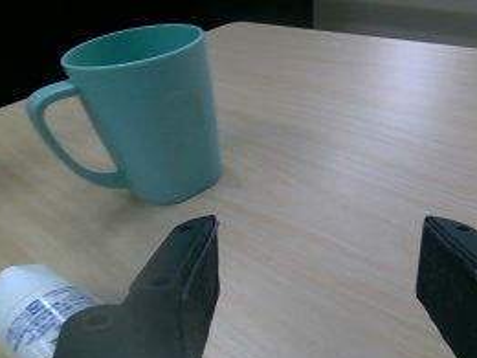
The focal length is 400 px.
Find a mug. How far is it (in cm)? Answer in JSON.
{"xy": [136, 70], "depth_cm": 21.9}
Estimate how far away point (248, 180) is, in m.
0.298
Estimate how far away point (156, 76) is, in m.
0.226
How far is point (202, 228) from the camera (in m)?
0.093
